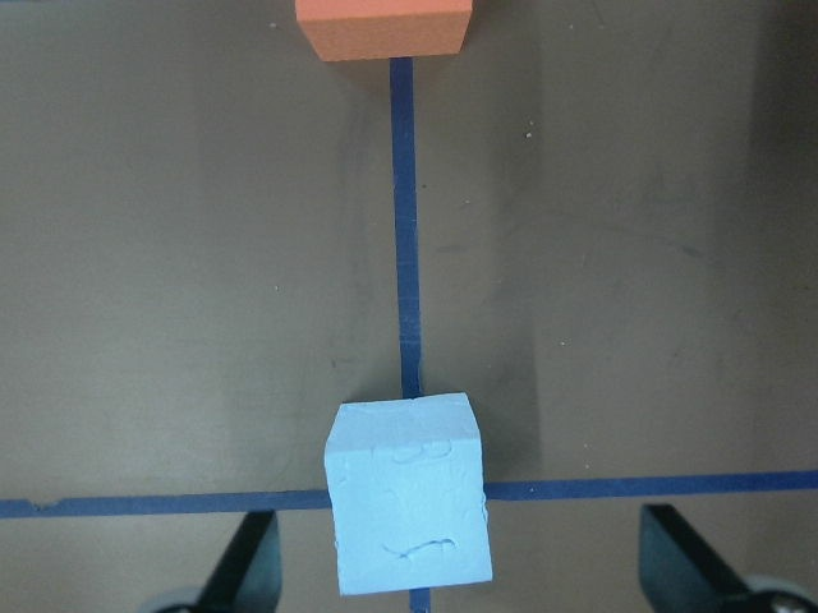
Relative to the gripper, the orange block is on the left.
